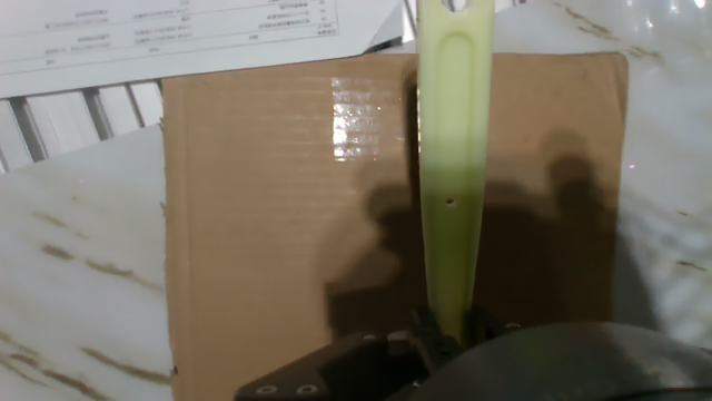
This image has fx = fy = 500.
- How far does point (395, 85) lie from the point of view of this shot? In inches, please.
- 12.5 in
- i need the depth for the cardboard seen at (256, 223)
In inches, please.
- 12.7 in
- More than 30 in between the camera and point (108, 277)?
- no
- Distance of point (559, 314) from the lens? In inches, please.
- 13.3 in
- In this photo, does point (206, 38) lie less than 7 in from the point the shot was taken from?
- no
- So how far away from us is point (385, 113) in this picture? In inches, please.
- 12.5 in
